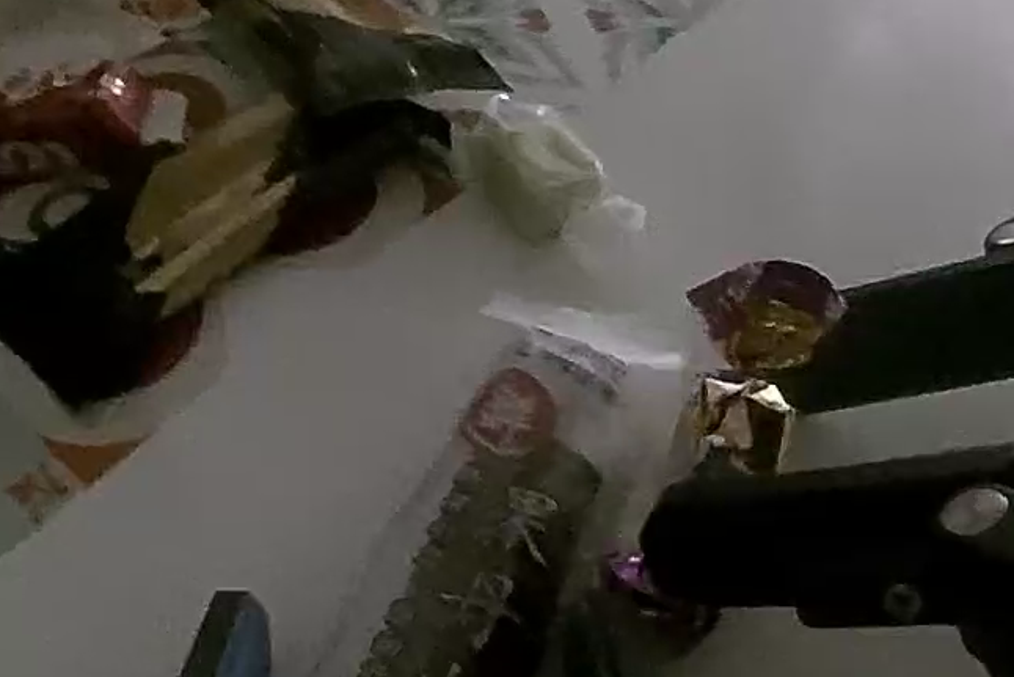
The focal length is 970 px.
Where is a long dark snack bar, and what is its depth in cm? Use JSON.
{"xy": [427, 564], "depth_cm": 11.7}
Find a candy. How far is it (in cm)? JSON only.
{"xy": [741, 415], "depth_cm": 12.9}
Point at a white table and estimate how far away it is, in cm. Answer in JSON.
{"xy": [977, 93], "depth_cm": 21.0}
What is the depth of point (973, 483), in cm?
8.5
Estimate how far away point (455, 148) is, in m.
0.19
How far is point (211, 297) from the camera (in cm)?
16.9
